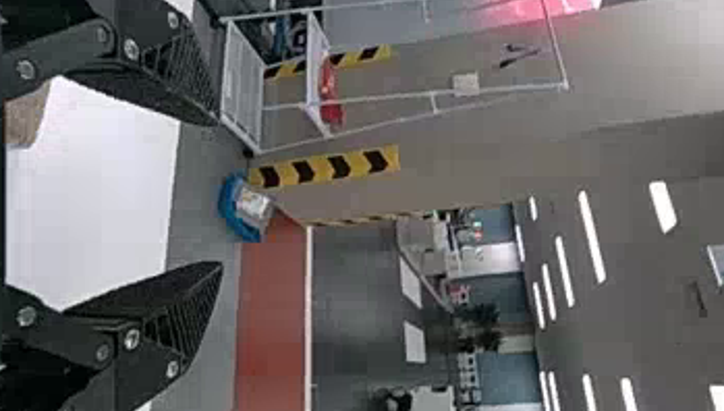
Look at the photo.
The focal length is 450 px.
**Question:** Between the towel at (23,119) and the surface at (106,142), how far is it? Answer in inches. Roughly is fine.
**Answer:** 4 in

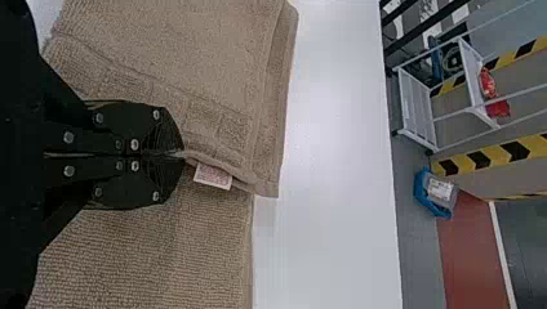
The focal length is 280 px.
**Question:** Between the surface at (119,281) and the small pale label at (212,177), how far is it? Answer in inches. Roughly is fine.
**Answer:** 3 in

